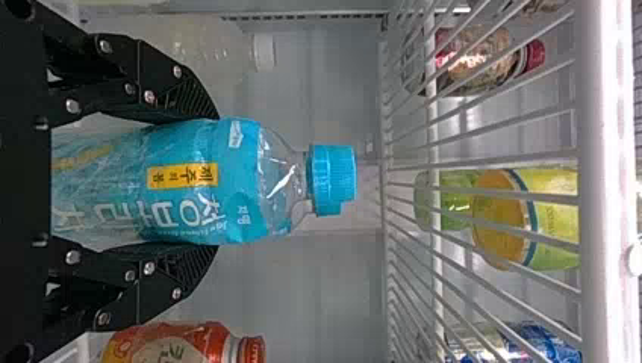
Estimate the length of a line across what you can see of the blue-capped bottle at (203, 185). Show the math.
True size ≈ 6.0 cm
Edges: (202, 120), (205, 244)
Size in pixels = √((205 − 202)² + (244 − 120)²) = 124 px
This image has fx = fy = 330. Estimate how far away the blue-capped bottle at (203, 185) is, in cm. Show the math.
Distance from the camera = focal length × true size ÷ size in pixels = 330 × 6.0 ÷ 124 = 16.0 cm
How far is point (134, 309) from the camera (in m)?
0.120
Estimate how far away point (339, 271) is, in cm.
44.5
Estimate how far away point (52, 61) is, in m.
0.110
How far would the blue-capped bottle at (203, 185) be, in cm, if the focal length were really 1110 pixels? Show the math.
Distance from the camera = focal length × true size ÷ size in pixels = 1110 × 6.0 ÷ 124 = 53.7 cm
